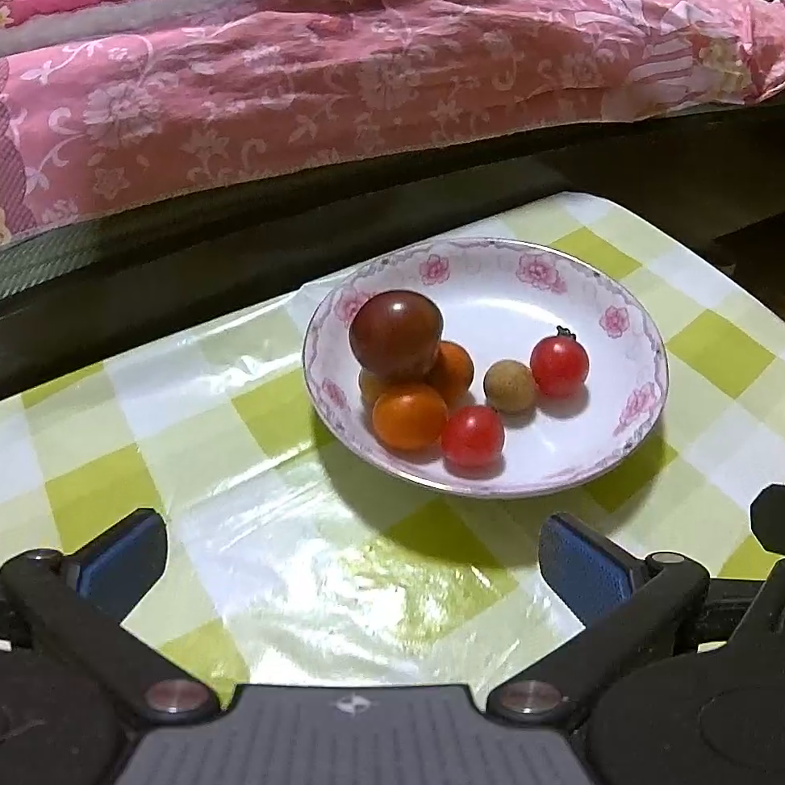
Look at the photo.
If this photo were mirrored horizontally, would the orange fruit seen at column 411, row 413 appear to the right or left of the red cherry tomato seen at column 559, row 361? Answer: right
In the camera view, does sliding the orange fruit seen at column 411, row 413 toward the red cherry tomato seen at column 559, row 361 mean moving it right or left? Answer: right
